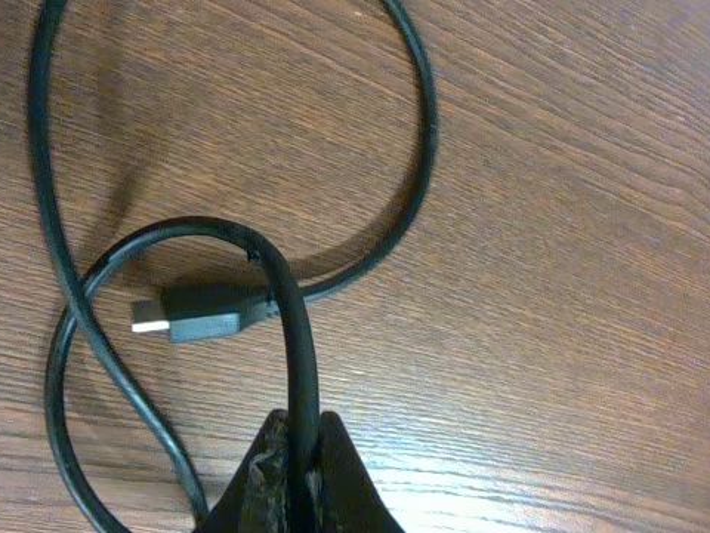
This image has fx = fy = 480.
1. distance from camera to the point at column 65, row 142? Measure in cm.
14.0 centimetres
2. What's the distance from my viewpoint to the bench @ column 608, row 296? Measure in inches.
8.9 inches
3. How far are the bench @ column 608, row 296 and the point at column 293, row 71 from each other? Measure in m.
0.169 metres
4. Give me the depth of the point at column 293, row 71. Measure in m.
0.166 metres
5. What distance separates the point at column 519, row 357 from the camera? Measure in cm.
21.0 centimetres
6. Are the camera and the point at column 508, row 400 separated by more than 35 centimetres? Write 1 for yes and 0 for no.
0
